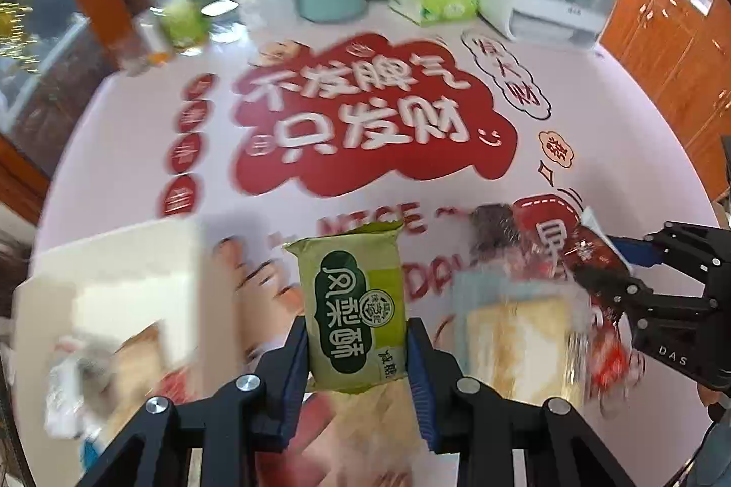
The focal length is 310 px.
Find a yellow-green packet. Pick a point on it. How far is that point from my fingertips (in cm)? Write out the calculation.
Where the fingertips would meet: at (352, 329), depth ≈ 13.1 cm
Yellow-green packet: at (350, 274), depth ≈ 10.9 cm
Ahead = object depth - fingertip depth = 10.9 - 13.1 = -2.2 cm
Right of the fingertips ≈ -0.1 cm
Down from the fingertips ≈ -2.6 cm
Straight-line distance = √(ahead² + right² + down²) = √((-2.2)² + (-0.1)² + (-2.6)²) = 3.4 cm
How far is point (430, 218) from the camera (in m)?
0.268
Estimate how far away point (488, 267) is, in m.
0.247
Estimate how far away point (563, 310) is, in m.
0.196
